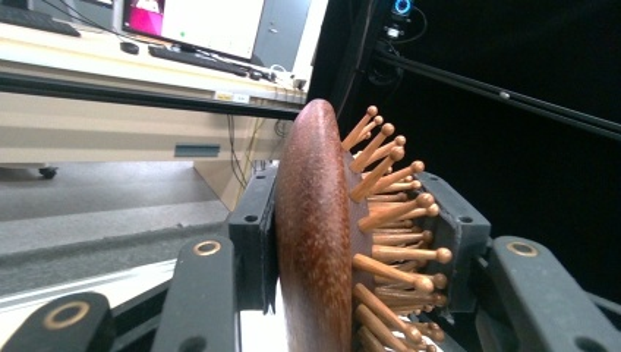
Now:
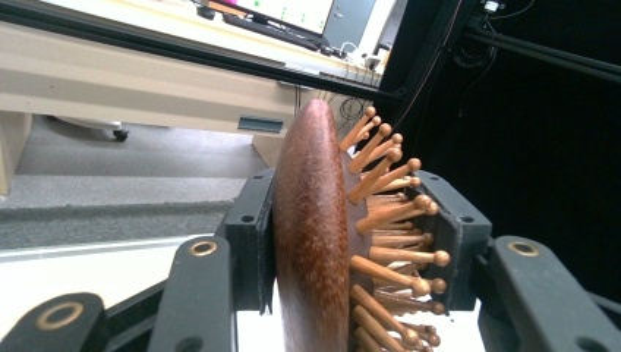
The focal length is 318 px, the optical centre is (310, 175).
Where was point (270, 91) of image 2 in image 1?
[203, 118]
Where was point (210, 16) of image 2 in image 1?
[134, 51]
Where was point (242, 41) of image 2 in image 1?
[169, 74]
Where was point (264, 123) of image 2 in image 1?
[201, 149]
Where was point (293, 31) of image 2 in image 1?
[222, 57]
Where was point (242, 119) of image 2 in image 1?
[178, 147]
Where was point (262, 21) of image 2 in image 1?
[190, 49]
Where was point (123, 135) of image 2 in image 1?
[51, 172]
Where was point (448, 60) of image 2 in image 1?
[364, 80]
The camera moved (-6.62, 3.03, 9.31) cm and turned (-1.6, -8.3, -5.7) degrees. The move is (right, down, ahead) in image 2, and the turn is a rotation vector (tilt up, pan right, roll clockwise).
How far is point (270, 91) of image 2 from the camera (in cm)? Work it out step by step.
In image 1: (203, 118)
Lens distortion: small
With the camera's turn undone = (203, 118) rotated by (1.6, 8.3, 5.7) degrees = (258, 103)
Disparity in x = 258 - 270 = -12 px
Pixels from centre = 258 - 310 = -52 px
Depth = (focal length × move right - pixels from centre × move ahead) / disparity = (318 × (-6.62) - (-52) × 9.31) / (-12) = (-2105.16 - (-484.12)) / (-12) = -1621.04 / (-12) = 135.1 cm
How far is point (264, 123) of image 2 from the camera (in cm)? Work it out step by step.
In image 1: (201, 149)
Lens distortion: small
With the camera's turn undone = (201, 149) rotated by (1.6, 8.3, 5.7) degrees = (253, 133)
Disparity in x = 253 - 264 = -11 px
Pixels from centre = 253 - 310 = -57 px
Depth = (focal length × move right - pixels from centre × move ahead) / disparity = (318 × (-6.62) - (-57) × 9.31) / (-11) = (-2105.16 - (-530.67)) / (-11) = -1574.49 / (-11) = 143.1 cm
